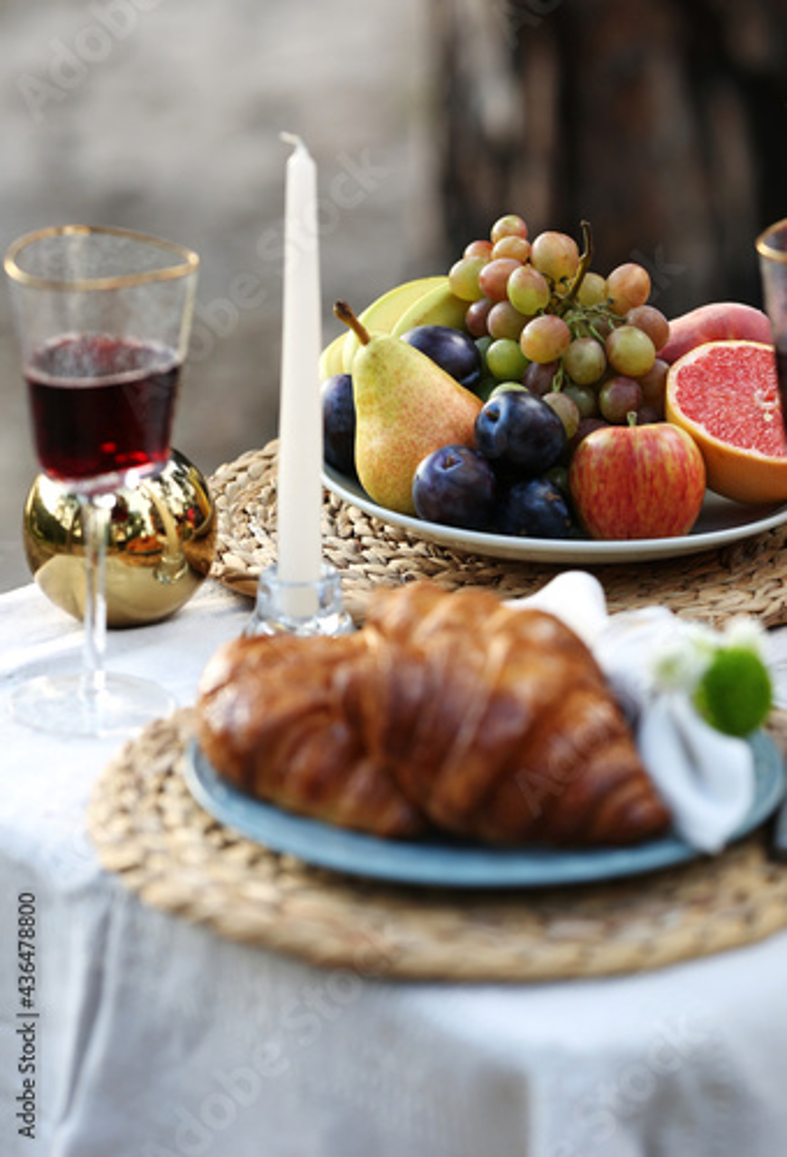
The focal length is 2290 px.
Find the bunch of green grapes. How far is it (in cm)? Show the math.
Position in the image: (563, 325)
Endpoints: (471, 244), (663, 410)
Size in the image = sqrt((663 - 471)^2 + (410 - 244)^2) = 254 px
Physical size ≈ 13.9 cm
Distance from the camera = focal length * physical size / size in the image = 2290 * 13.9 / 254 = 125.3 cm
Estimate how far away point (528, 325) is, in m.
1.223
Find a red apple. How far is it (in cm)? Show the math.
Position in the image: (637, 482)
Endpoints: (570, 487), (704, 477)
Size in the image = sqrt((704 - 570)^2 + (487 - 477)^2) = 134 px
Physical size ≈ 6.9 cm
Distance from the camera = focal length * physical size / size in the image = 2290 * 6.9 / 134 = 117.9 cm
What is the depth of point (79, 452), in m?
0.975
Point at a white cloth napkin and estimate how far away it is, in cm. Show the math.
Position in the image: (660, 713)
Endpoints: (570, 572), (734, 831)
Size in the image = sqrt((734 - 570)^2 + (831 - 572)^2) = 307 px
Physical size ≈ 11.7 cm
Distance from the camera = focal length * physical size / size in the image = 2290 * 11.7 / 307 = 87.3 cm
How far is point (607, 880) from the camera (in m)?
0.863
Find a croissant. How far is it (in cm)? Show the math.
Position in the image: (434, 727)
Endpoints: (202, 695), (637, 755)
Size in the image = sqrt((637 - 202)^2 + (755 - 695)^2) = 439 px
Physical size ≈ 16.3 cm
Distance from the camera = focal length * physical size / size in the image = 2290 * 16.3 / 439 = 85.0 cm
